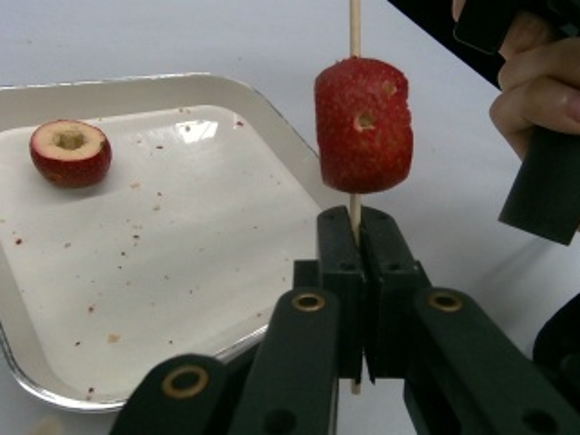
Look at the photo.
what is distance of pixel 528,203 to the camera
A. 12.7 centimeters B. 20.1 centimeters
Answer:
A
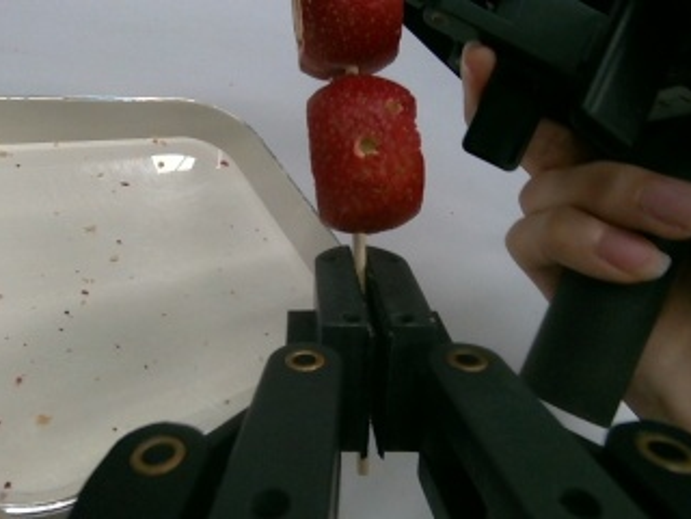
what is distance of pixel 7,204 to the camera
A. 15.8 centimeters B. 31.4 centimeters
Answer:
A
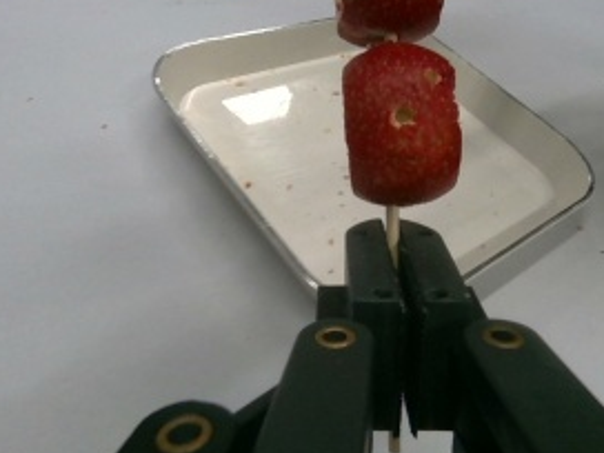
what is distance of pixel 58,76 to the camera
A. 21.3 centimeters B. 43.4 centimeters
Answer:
A
